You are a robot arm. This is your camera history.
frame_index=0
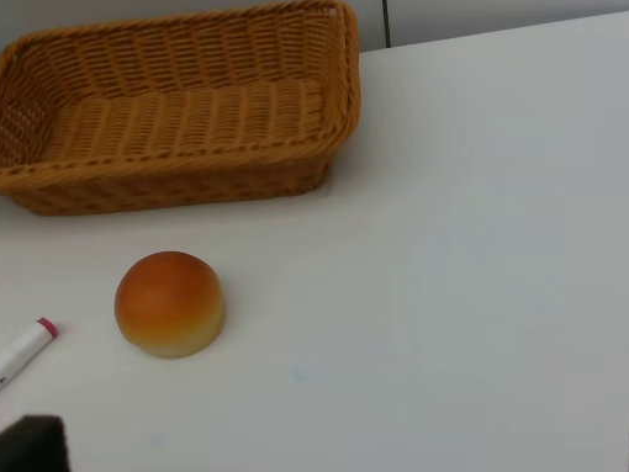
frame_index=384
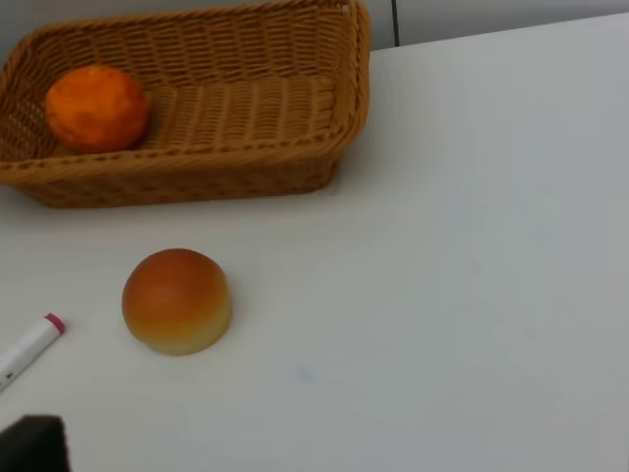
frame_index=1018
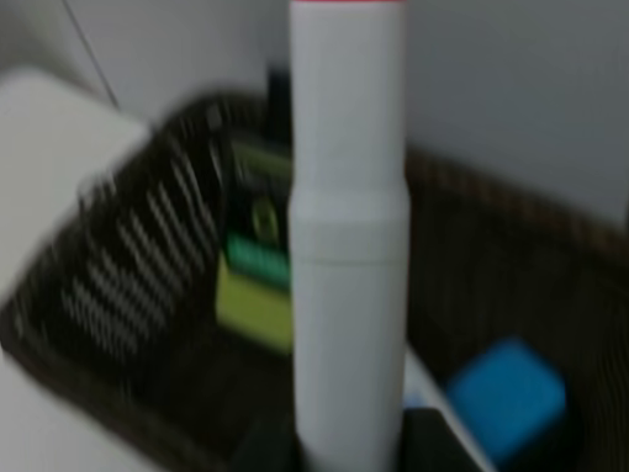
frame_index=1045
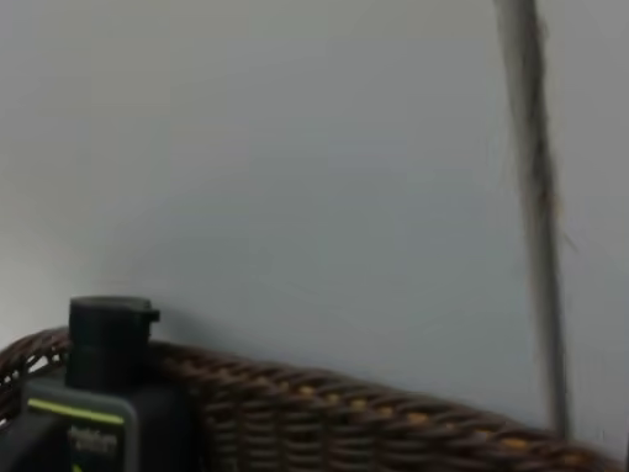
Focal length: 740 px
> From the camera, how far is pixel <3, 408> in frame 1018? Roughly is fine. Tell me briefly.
Maybe 446 mm.
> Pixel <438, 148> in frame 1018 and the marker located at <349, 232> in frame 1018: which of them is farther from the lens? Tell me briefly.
Pixel <438, 148> in frame 1018, I'd say.
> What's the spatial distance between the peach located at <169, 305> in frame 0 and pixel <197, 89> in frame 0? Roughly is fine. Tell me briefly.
About 278 mm, straight-line.
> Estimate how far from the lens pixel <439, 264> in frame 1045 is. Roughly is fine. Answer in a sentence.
The camera is 233 mm from pixel <439, 264> in frame 1045.
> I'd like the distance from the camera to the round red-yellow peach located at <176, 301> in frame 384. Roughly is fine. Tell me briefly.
About 437 mm.
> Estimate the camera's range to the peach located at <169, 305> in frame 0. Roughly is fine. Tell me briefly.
Maybe 436 mm.
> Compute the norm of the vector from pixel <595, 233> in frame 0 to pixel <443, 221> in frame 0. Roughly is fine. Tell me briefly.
Somewhere around 97 mm.
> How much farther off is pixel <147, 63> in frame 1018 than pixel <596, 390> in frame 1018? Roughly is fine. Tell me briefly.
About 131 mm.
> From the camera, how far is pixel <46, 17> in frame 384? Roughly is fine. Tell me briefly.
650 mm, roughly.
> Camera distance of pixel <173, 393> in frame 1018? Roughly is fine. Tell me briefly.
446 mm or so.
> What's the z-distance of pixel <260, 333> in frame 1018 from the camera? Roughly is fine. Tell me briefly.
Maybe 461 mm.
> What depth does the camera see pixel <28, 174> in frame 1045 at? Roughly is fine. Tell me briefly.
Looks like 326 mm.
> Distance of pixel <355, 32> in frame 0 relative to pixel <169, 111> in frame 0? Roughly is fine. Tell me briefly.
About 176 mm, straight-line.
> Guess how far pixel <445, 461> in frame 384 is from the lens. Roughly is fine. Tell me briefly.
386 mm from the camera.
